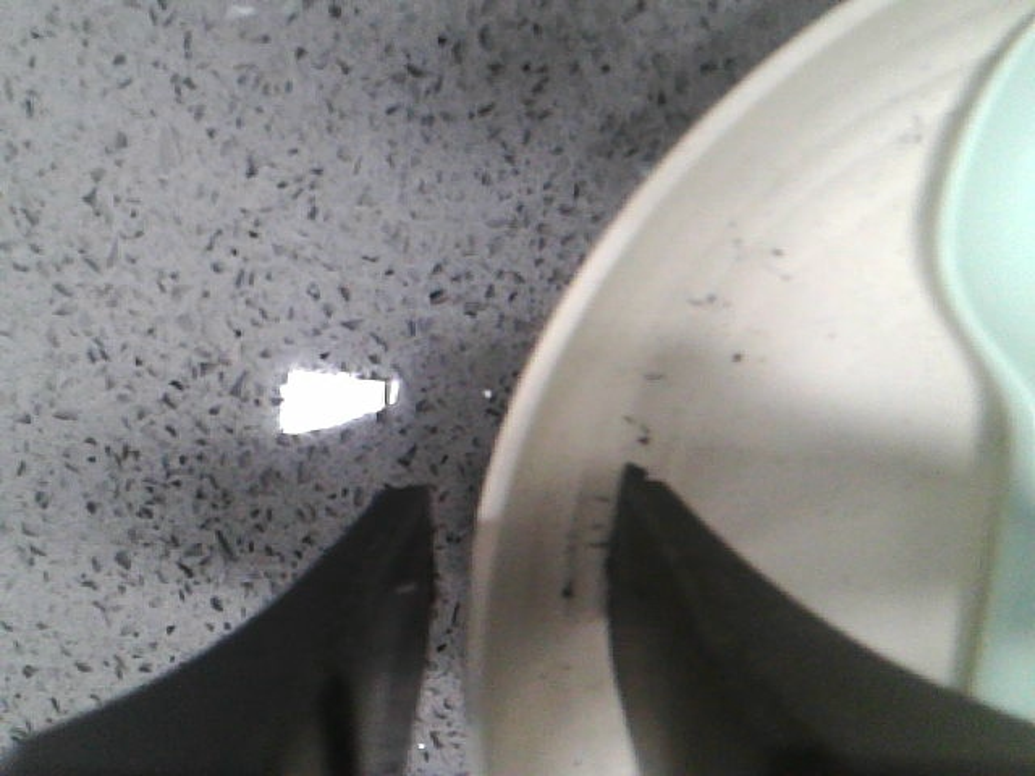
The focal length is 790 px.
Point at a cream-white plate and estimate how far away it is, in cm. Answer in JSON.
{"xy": [752, 343], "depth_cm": 12.5}
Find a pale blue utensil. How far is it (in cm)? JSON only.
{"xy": [987, 217], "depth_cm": 12.0}
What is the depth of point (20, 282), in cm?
13.0
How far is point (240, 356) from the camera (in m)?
0.130
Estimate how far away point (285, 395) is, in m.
0.131
